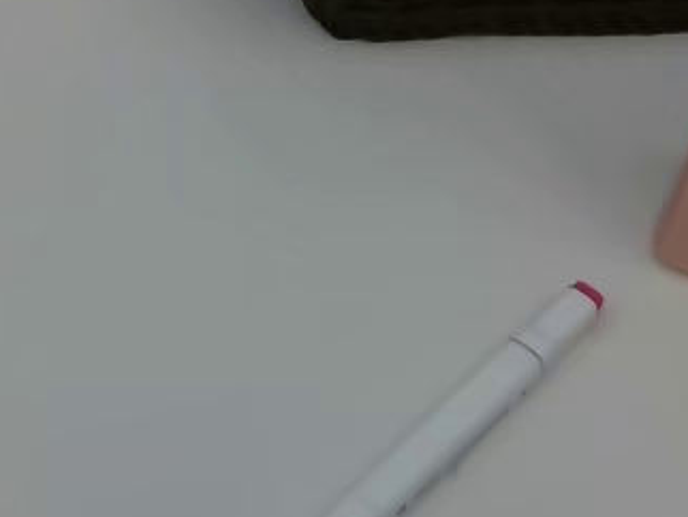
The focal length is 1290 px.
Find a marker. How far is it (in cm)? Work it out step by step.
Pixel: (434, 445)
Edge pixels: (418, 425), (454, 464)
Span in pixels = sqrt((454 - 418)**2 + (464 - 425)**2) = 53 px
Actual span ~ 1.5 cm
Distance from the camera = focal length * actual span / span in pixels = 1290 * 1.5 / 53 = 36.5 cm
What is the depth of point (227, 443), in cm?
39.9
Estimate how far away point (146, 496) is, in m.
0.39
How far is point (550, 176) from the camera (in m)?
0.46
